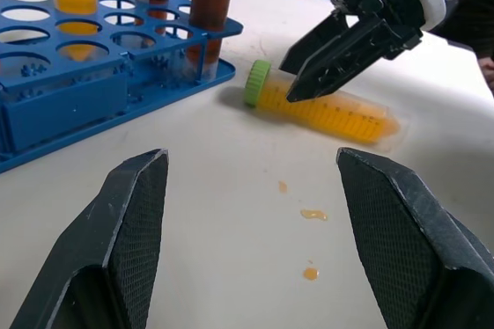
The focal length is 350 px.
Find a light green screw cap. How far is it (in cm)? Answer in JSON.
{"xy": [261, 67], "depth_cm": 25.4}
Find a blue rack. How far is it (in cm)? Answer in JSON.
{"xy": [18, 100], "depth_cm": 16.2}
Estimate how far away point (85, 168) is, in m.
0.182
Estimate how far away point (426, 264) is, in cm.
6.1
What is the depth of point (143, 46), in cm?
22.5
